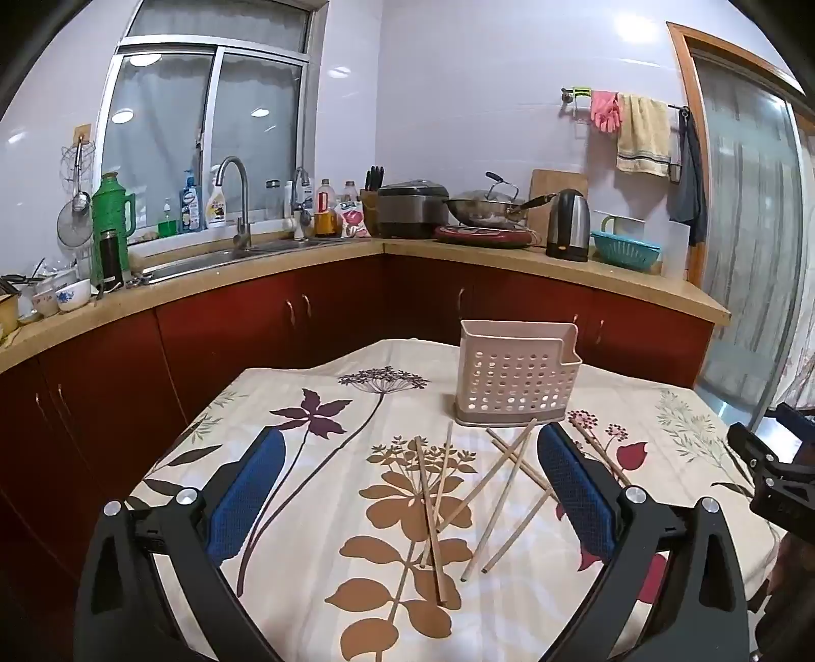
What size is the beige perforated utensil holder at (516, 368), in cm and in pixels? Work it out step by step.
True size: about 16.0 cm
Edge pixels: (517, 426), (520, 321)
Apparent size = sqrt((520 - 517)^2 + (426 - 321)^2) = 105 px
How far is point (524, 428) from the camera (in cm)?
44.7
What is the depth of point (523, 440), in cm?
41.7
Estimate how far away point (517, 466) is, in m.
0.367
